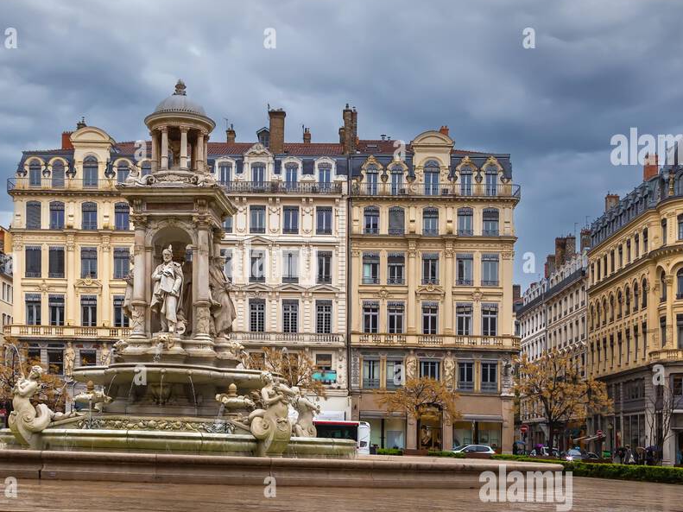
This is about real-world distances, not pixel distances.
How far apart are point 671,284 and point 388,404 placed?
67.1 feet

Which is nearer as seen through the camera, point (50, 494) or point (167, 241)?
point (50, 494)

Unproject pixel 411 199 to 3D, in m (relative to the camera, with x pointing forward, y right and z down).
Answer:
(75.04, 4.83, -3.94)

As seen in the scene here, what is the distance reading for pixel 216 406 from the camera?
25.9m

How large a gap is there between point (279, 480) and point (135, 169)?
2025 inches

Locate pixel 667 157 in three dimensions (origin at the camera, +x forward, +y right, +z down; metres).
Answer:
(76.15, 22.54, -6.78)

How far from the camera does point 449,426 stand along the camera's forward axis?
71815 millimetres

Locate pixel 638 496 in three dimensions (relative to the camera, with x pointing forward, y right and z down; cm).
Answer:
(2233, 612, 498)

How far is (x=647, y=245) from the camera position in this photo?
3044 inches

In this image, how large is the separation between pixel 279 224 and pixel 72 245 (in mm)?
14253

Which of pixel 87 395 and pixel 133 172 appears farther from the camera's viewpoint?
pixel 133 172

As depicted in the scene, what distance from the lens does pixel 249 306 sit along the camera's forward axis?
73.3 meters

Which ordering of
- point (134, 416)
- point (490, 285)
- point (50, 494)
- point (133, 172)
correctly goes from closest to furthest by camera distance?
point (50, 494) → point (134, 416) → point (133, 172) → point (490, 285)

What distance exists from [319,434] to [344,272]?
26.7 m

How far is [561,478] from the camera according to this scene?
28.1 m

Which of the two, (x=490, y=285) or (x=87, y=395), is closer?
(x=87, y=395)

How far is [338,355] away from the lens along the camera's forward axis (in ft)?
241

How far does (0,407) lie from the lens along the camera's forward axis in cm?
7191

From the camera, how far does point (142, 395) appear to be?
85.0 ft

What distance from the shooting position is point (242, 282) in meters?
73.1

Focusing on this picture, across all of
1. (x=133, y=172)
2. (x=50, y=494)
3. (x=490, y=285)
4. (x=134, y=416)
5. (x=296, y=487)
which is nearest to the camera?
(x=50, y=494)

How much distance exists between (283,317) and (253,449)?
5185 cm

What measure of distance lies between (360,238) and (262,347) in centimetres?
1047
